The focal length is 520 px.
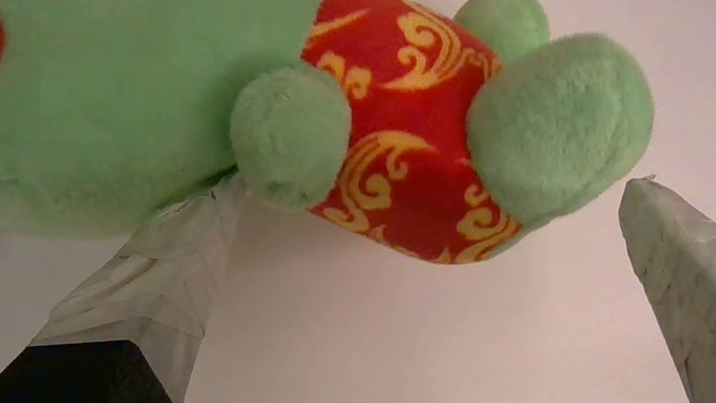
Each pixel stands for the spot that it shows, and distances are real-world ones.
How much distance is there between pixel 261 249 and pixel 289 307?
0.085ft

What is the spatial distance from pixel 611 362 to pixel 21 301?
0.232 metres

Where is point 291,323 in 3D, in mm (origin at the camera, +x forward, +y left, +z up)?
(201, 25, -47)

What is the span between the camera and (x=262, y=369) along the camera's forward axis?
0.194 m

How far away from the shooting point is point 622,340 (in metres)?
0.218

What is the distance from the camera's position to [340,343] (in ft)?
0.660

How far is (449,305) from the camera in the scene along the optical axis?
212 millimetres

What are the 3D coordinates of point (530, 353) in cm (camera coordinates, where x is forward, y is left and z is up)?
(21.0, -7.2, -6.3)

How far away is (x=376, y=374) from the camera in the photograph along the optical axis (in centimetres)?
19.9

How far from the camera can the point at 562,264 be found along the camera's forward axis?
226mm

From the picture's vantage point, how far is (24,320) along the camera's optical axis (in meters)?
0.187

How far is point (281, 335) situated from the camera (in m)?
0.199

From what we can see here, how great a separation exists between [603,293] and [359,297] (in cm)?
11.0

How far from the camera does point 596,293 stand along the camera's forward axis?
224 mm

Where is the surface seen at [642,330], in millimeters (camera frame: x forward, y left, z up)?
(221, -127, -57)

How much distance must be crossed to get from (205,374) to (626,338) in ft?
0.575
